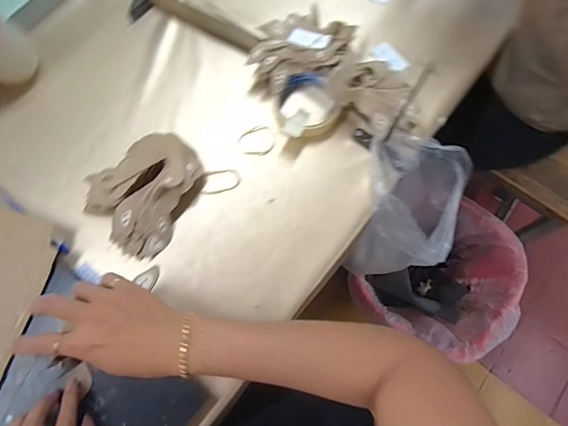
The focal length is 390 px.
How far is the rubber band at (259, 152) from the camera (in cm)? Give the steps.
Opposite edges: (237, 140), (276, 140)
Physical span ≈ 5.2 cm
Apparent span = 276 − 237 = 39 px
Distance = focal length × physical span ÷ apparent span = 390 × 5.2 ÷ 39 = 52.0 cm
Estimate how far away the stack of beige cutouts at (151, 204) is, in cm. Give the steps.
Opposite edges: (110, 240), (201, 161)
Physical span ≈ 14.6 cm
Apparent span = √((201 − 110)² + (240 − 161)²) = 121 px
Distance = focal length × physical span ÷ apparent span = 390 × 14.6 ÷ 121 = 47.1 cm
